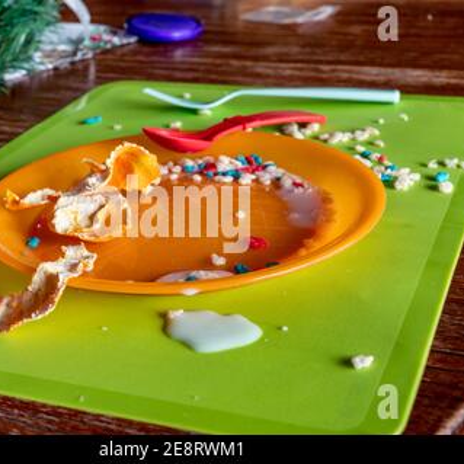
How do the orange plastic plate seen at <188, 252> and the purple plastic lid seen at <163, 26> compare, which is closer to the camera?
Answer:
The orange plastic plate.
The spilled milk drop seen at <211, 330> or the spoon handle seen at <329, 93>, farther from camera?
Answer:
I think the spoon handle.
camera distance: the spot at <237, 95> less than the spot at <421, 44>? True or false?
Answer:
True
